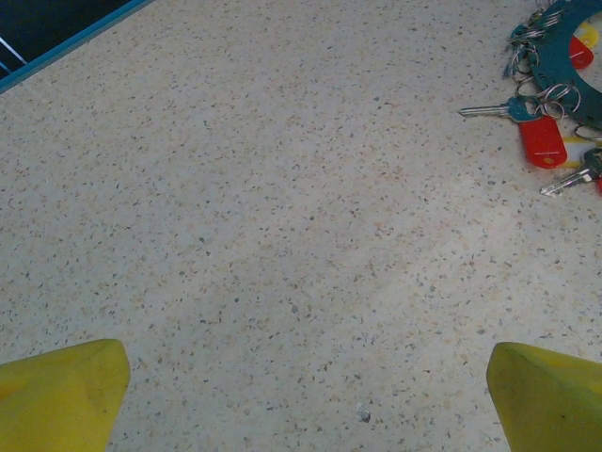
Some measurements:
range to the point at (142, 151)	30.0 centimeters.
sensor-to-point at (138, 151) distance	30.1 centimeters.
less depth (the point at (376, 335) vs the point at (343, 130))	The point at (376, 335).
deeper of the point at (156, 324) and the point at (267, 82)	The point at (267, 82).
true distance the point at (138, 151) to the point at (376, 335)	23.5 centimeters.
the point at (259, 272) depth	24.4 centimeters.
